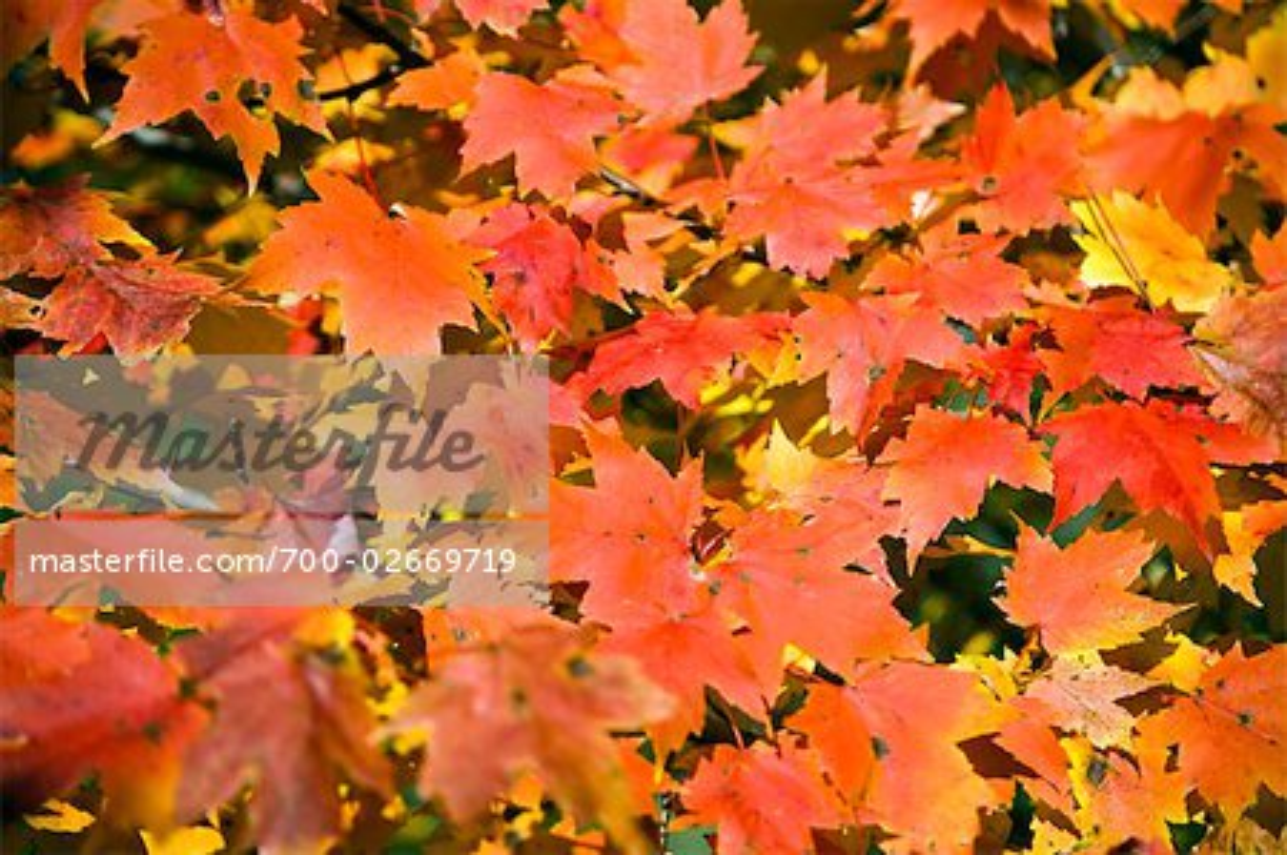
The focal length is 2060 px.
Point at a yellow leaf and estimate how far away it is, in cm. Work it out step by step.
Pixel: (1148, 253)
Edges: (1073, 210), (1222, 293)
Size in the image = √((1222 - 1073)² + (293 - 210)²) = 171 px
Actual size ≈ 7.6 cm
Distance = focal length × actual size / size in the image = 2060 × 7.6 / 171 = 91.6 cm
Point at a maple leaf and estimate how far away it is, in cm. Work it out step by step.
Pixel: (373, 267)
Edges: (281, 230), (473, 313)
Size in the image = √((473 - 281)² + (313 - 230)²) = 209 px
Actual size ≈ 7.8 cm
Distance = focal length × actual size / size in the image = 2060 × 7.8 / 209 = 76.9 cm
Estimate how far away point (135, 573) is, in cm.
72.9
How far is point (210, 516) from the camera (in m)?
0.750
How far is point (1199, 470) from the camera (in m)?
0.763
